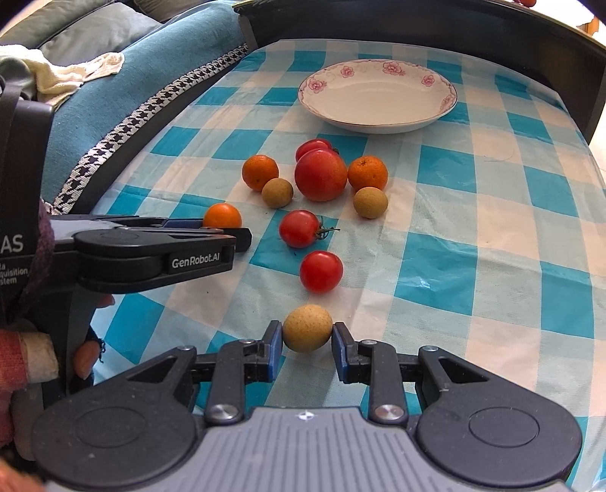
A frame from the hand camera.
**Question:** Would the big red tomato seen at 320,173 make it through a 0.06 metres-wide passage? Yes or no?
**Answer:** Yes

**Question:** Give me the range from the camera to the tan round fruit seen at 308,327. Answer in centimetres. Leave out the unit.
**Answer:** 13.3

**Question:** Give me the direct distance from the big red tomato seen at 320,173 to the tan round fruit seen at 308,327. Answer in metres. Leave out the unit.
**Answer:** 0.126

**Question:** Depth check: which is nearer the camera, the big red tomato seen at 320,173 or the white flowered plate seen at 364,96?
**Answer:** big red tomato

